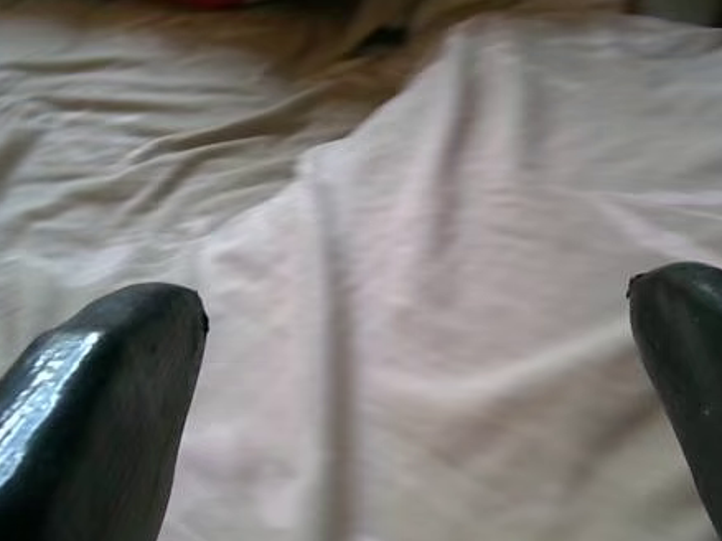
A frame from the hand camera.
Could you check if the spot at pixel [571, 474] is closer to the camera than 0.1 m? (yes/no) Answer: no
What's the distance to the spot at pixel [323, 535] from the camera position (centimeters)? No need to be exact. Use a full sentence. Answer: The distance between the lens and the spot at pixel [323, 535] is 24 cm.
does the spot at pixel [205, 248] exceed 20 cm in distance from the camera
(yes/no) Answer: yes
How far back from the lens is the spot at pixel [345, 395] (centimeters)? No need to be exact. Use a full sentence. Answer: Measured from the camera, the spot at pixel [345, 395] is 29 cm away.
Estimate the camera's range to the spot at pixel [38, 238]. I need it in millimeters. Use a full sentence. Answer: The distance from the camera to the spot at pixel [38, 238] is 581 mm.
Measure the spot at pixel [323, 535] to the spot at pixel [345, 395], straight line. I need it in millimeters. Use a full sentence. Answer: The actual distance between the spot at pixel [323, 535] and the spot at pixel [345, 395] is close to 66 mm.
